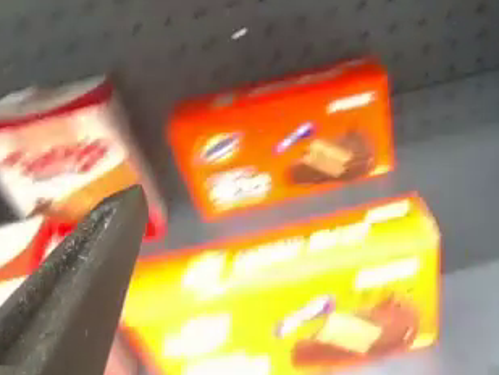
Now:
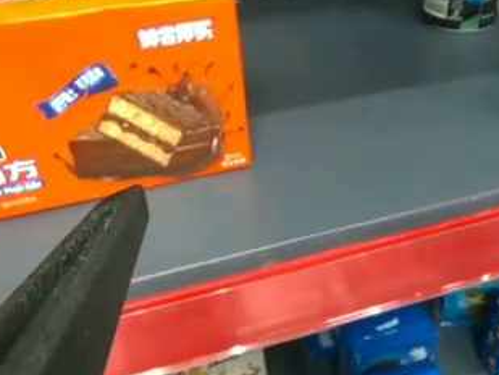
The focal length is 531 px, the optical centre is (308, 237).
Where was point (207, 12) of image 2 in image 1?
[414, 254]
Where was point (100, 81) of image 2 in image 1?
[322, 307]
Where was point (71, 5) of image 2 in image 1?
[307, 262]
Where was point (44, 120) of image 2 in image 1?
[277, 336]
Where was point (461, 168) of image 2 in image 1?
out of view
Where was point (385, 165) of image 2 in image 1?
out of view
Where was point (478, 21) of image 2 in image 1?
out of view
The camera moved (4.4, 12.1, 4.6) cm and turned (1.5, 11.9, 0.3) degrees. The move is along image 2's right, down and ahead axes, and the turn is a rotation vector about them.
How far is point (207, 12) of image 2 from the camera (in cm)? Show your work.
Same point in image 1: (414, 254)
Lens distortion: small
Without the rotation = (414, 254) rotated by (-1.5, -11.9, -0.3) degrees = (303, 267)
Parallax in y = 267 − 12 = 255 px
Pixels from centre = 267 − 237 = 30 px
Depth = (focal length × move down − pixels from centre × move ahead) / parallax = (531 × 12.1 − 30 × 4.6) / 255 = (6425.1 − 138) / 255 = 6287.1 / 255 = 24.7 cm
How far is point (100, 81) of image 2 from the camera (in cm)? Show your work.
Same point in image 1: (322, 307)
Lens distortion: small
Without the rotation = (322, 307) rotated by (-1.5, -11.9, -0.3) degrees = (211, 323)
Parallax in y = 323 − 81 = 242 px
Pixels from centre = 323 − 237 = 86 px
Depth = (focal length × move down − pixels from centre × move ahead) / parallax = (531 × 12.1 − 86 × 4.6) / 242 = (6425.1 − 395.6) / 242 = 6029.5 / 242 = 24.9 cm
